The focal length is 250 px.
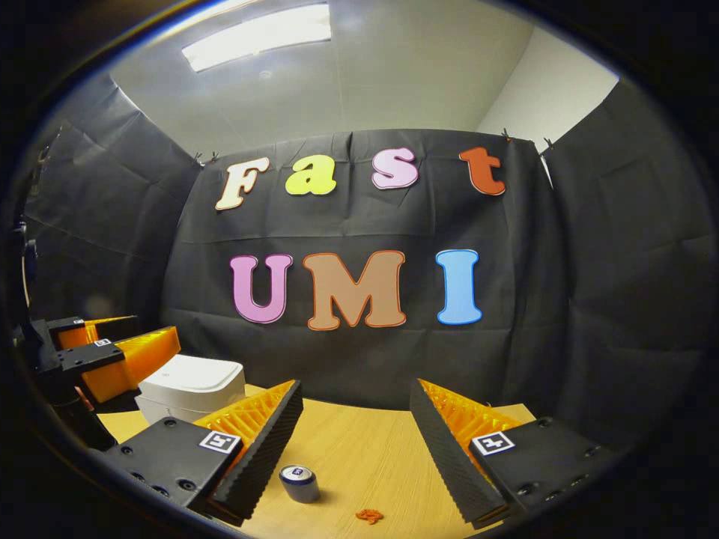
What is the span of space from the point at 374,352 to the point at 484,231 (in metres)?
0.64

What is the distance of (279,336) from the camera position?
2.738 ft

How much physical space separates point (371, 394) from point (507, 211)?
951mm

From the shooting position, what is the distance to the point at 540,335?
689 mm

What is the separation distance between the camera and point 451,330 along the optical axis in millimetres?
757

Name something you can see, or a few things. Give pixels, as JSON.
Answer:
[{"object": "bin", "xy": [192, 385]}]

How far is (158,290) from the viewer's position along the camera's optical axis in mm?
936

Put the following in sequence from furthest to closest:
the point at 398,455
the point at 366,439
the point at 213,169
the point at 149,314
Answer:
the point at 213,169 > the point at 149,314 > the point at 366,439 > the point at 398,455

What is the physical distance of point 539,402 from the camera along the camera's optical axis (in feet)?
2.02

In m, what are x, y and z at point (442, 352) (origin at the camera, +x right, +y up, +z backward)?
(0.280, -0.308, -0.744)

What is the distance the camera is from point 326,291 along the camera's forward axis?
836mm

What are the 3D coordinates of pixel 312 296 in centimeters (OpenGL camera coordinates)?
(-16.3, -10.3, -84.5)

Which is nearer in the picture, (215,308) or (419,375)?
(419,375)

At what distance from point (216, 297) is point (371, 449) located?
2.863ft

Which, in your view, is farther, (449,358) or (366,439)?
(449,358)

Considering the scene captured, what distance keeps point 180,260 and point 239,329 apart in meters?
0.56

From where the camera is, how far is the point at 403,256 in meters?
0.84

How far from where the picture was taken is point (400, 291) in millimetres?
812
